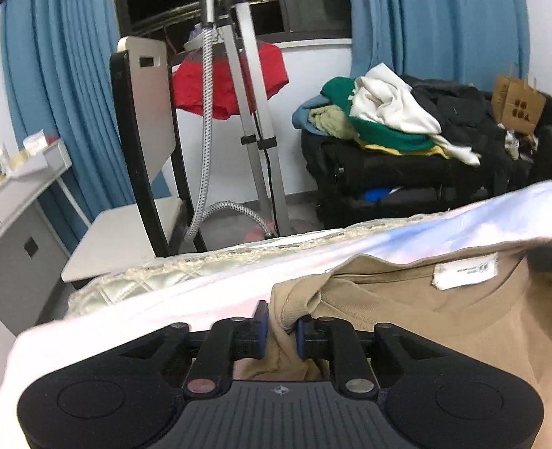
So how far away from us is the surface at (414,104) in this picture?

27.9 inches

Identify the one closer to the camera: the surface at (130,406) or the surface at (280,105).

The surface at (130,406)

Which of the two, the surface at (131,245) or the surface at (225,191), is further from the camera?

The surface at (225,191)

